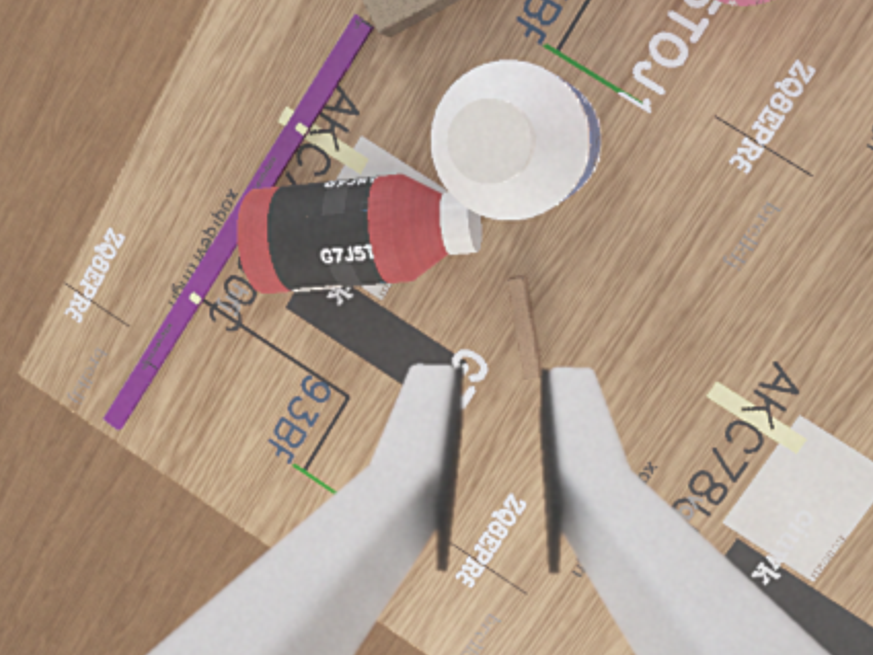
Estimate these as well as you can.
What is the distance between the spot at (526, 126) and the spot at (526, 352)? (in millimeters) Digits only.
166
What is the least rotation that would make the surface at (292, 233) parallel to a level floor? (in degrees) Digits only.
10
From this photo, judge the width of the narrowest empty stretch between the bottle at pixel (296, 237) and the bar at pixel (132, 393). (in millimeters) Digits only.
7
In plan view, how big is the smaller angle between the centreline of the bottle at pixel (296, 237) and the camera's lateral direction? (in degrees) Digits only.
7
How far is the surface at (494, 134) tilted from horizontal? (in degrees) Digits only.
0
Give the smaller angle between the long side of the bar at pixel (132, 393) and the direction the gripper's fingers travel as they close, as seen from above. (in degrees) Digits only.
56
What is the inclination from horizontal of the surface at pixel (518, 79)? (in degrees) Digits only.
56
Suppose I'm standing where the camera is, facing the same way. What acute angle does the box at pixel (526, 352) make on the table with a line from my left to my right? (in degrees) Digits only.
79
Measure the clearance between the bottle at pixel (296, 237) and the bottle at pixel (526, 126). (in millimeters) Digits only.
6
